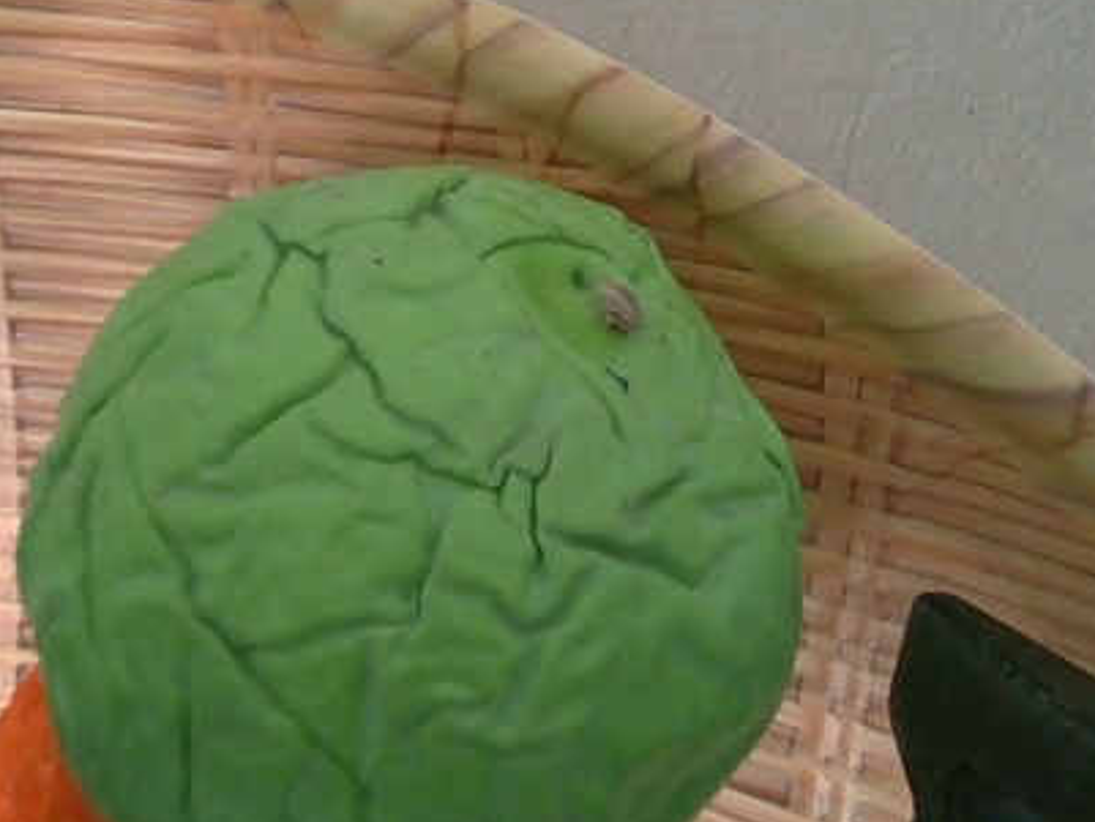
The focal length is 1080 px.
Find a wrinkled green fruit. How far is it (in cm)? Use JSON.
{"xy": [413, 528], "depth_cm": 7.3}
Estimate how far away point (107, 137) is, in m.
0.138
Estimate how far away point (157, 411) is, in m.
0.082
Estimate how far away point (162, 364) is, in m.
0.085
